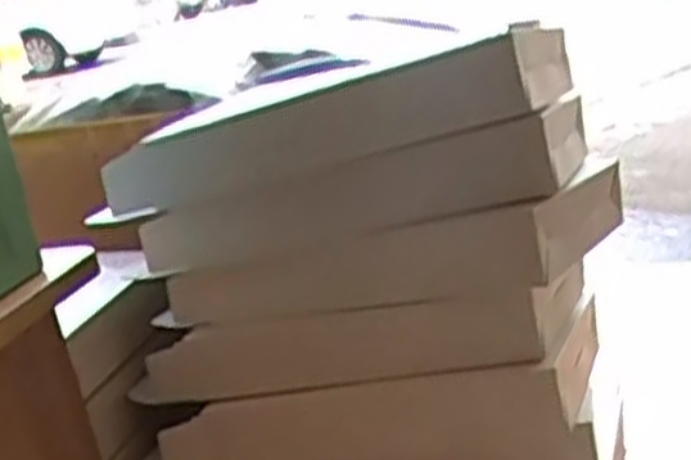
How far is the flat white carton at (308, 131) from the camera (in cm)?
68.5
